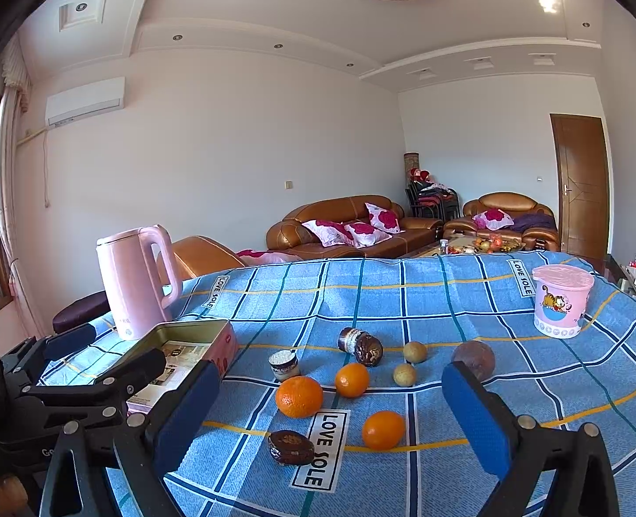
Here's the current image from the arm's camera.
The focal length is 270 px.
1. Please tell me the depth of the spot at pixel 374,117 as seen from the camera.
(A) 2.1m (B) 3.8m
B
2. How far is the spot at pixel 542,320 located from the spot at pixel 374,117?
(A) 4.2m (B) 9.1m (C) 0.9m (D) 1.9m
A
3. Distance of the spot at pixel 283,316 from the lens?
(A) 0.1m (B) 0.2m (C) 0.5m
C
